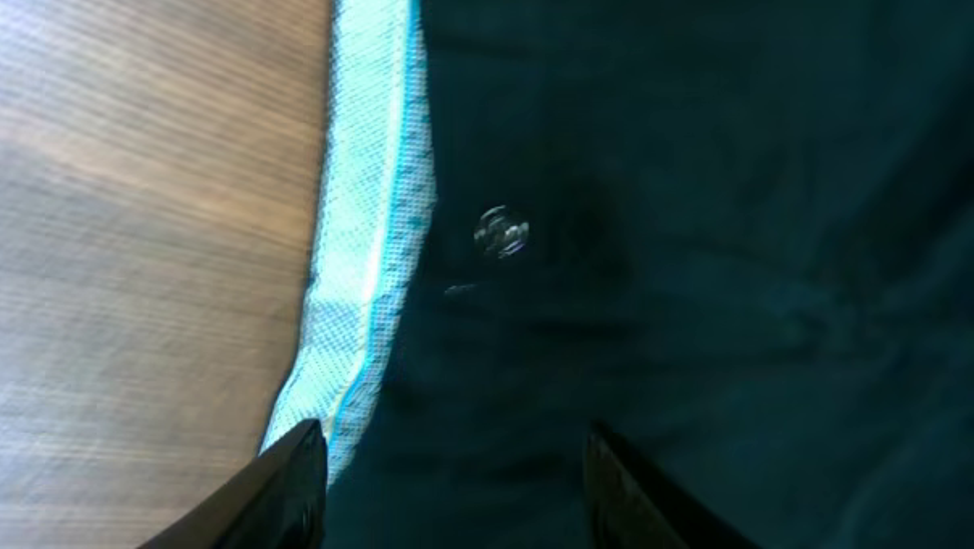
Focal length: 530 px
- Which lateral direction should the end effector move to line up with the metal button?
Options: right | left
- right
- Compared with the metal button, is the black garment at column 710, row 118 further right or left in the photo?
Options: right | left
- right
- In the image, should the black garment at column 710, row 118 move up or down to reach the metal button?
Options: down | up
- down
- Can you tell me whether moving the gripper 30 cm forward would bring its fingertips beyond the black garment at column 710, row 118?
Options: No | Yes
- Yes
